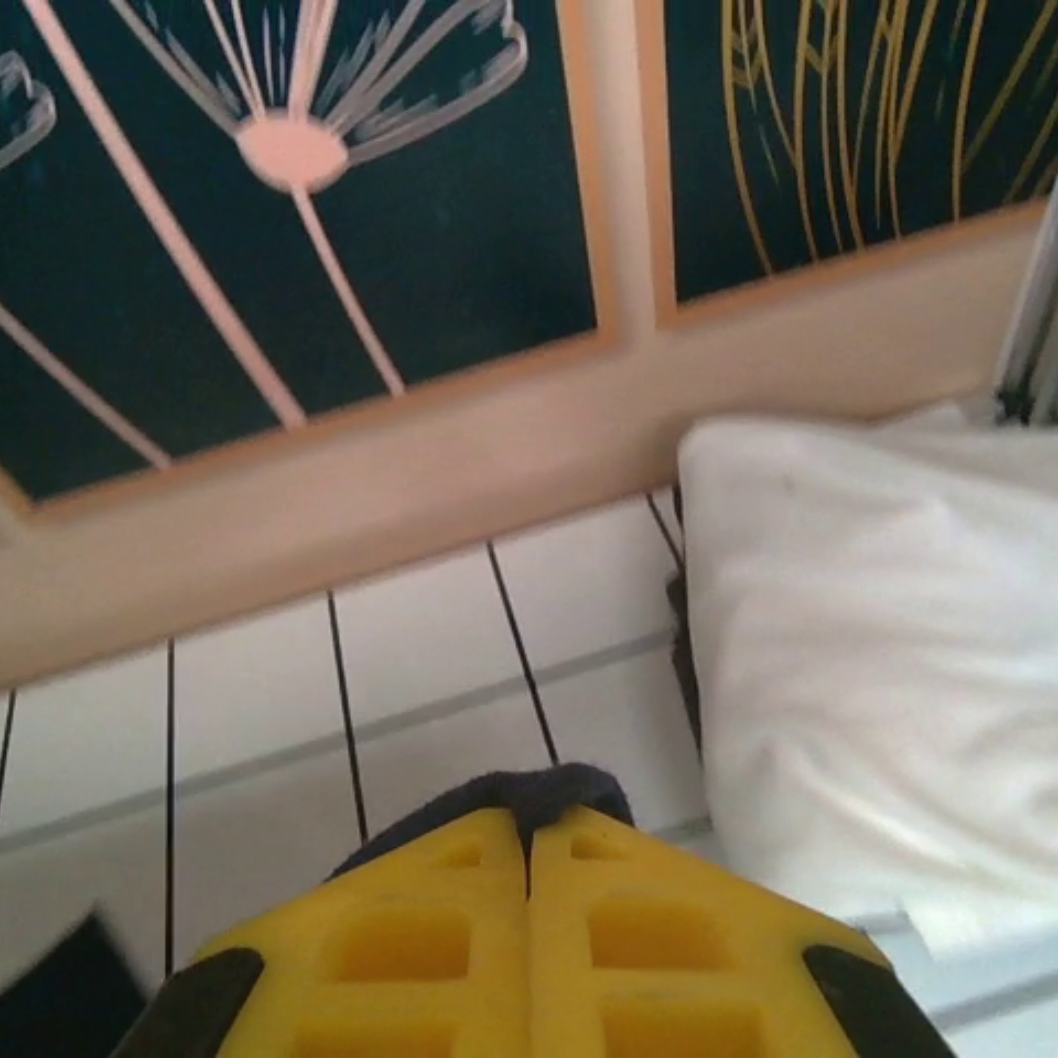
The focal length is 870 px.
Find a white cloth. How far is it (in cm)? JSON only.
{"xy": [955, 622], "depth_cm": 34.5}
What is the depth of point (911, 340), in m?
0.507
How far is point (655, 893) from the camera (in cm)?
7.0
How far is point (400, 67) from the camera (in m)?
0.337
